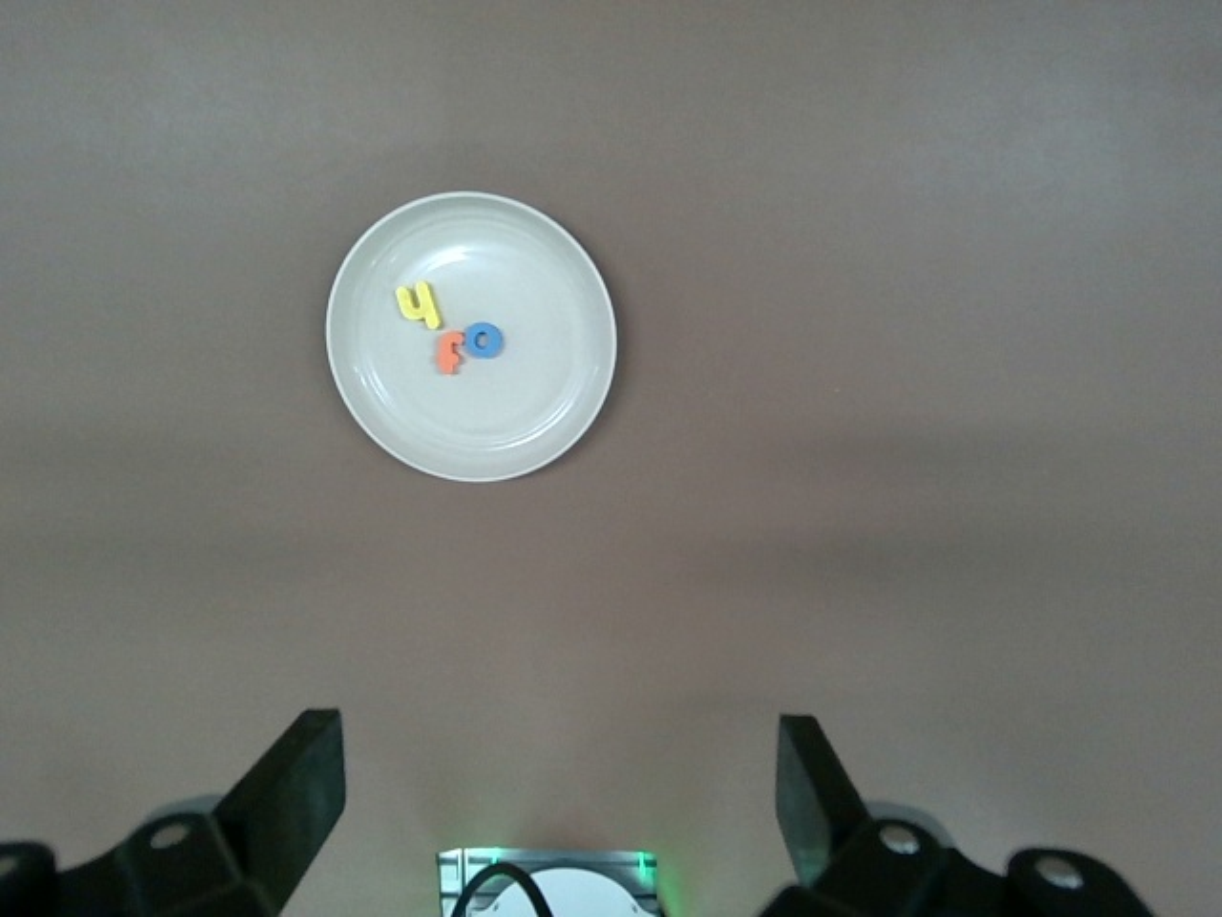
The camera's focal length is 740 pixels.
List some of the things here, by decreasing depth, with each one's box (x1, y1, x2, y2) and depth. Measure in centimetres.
- blue letter o: [464, 323, 504, 359]; 52.8 cm
- white plate: [327, 193, 617, 481]; 51.2 cm

